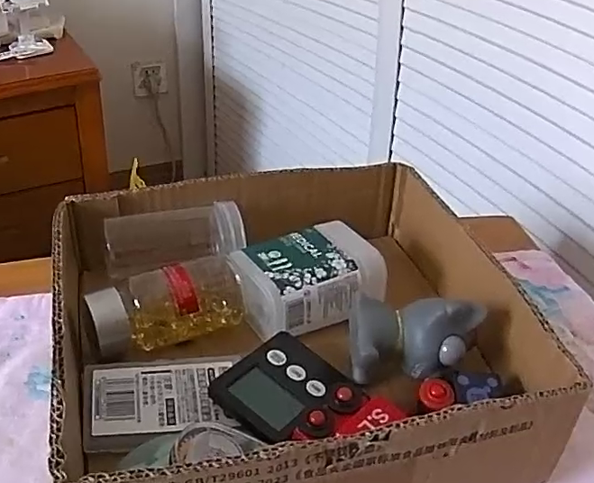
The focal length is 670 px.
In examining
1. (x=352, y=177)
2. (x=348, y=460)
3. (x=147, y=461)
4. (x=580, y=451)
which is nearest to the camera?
(x=348, y=460)

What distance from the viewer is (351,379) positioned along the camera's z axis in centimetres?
37.7

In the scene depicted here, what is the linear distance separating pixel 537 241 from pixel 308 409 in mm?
455

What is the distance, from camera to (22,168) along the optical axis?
3.658 ft

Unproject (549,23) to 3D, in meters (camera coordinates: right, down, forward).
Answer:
(0.254, -0.215, 0.607)

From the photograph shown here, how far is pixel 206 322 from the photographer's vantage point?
15.23 inches

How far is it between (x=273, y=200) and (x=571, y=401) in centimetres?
25.2

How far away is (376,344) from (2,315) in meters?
0.26

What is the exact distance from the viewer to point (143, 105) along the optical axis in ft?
5.14

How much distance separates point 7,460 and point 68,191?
2.991 ft

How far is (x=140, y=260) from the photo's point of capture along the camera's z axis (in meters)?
0.42

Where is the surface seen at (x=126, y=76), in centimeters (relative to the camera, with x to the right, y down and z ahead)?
(-37.9, -39.2, 151.2)

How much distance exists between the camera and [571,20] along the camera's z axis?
0.58m

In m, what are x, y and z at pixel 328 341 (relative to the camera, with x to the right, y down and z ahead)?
(0.019, 0.058, 0.402)

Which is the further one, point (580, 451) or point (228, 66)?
point (228, 66)

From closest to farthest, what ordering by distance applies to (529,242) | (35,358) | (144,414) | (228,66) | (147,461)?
(147,461), (144,414), (35,358), (529,242), (228,66)

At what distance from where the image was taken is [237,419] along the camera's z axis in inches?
12.78

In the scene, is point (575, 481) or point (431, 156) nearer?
point (575, 481)

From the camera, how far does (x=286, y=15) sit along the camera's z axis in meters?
1.15

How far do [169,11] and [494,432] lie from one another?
1396 millimetres

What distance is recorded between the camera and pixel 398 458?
277 millimetres

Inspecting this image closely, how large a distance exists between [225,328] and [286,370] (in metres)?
0.07

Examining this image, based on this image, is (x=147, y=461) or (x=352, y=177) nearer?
(x=147, y=461)
